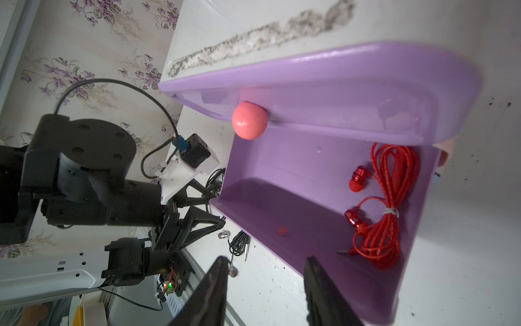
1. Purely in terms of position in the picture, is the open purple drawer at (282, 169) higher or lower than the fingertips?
higher
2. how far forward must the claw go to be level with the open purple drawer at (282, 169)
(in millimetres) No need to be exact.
140 millimeters
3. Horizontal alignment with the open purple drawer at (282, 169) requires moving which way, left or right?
right
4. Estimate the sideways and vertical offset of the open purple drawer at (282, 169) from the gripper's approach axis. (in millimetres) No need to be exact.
right 23 millimeters, down 22 millimeters
